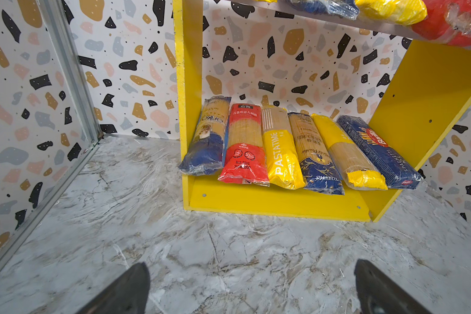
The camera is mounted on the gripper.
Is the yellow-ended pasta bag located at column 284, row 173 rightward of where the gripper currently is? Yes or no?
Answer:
yes
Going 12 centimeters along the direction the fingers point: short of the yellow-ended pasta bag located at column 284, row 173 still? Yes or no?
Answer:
yes
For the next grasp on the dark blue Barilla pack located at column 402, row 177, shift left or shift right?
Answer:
Right, that's it.
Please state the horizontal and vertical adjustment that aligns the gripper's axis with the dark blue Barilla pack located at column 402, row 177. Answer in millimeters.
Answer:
It's 311 millimeters right and 133 millimeters down.
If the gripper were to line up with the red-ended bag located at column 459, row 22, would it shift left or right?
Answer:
Right, no doubt.
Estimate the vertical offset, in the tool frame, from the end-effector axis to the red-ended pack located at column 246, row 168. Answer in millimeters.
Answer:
The gripper should go 89 millimeters down.
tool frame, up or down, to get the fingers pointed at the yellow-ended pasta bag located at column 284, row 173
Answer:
Move the gripper down.
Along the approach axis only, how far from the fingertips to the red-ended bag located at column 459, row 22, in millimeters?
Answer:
242 millimeters.
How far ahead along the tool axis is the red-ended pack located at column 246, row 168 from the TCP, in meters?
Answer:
It's 0.255 meters.
